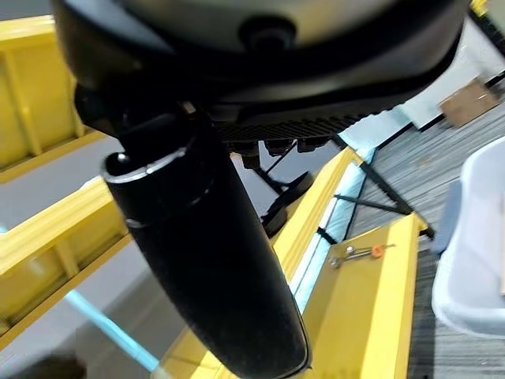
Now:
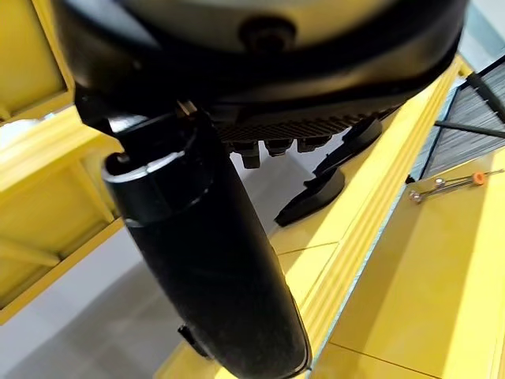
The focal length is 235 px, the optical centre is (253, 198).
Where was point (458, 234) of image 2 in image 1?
[361, 308]
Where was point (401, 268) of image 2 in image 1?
[319, 341]
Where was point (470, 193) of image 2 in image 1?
[372, 263]
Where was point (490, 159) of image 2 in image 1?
[386, 231]
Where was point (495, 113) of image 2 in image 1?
[386, 193]
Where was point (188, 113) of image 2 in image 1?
on the gripper
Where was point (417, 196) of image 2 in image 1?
[334, 262]
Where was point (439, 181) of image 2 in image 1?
[350, 248]
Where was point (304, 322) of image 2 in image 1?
out of view
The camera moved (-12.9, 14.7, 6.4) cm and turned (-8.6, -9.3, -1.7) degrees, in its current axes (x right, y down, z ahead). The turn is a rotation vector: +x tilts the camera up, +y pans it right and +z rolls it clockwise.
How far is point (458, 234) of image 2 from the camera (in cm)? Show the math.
In image 1: (361, 308)
Lens distortion: small
Without the rotation = (361, 308) rotated by (8.6, 9.3, 1.7) degrees = (400, 279)
Shift in x = 400 - 458 = -58 px
Pixels from centre = 400 - 253 = 147 px
Depth = (focal length · move right - pixels from centre · move ahead) / shift = (235 · (-12.9) - 147 · 6.4) / (-58) = (-3031.5 - 940.8) / (-58) = -3972.3 / (-58) = 68.5 cm
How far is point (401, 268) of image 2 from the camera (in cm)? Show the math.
In image 1: (319, 341)
Lens distortion: small
Without the rotation = (319, 341) rotated by (8.6, 9.3, 1.7) degrees = (352, 305)
Shift in x = 352 - 401 = -49 px
Pixels from centre = 352 - 253 = 99 px
Depth = (focal length · move right - pixels from centre · move ahead) / shift = (235 · (-12.9) - 99 · 6.4) / (-49) = (-3031.5 - 633.6) / (-49) = -3665.1 / (-49) = 74.8 cm
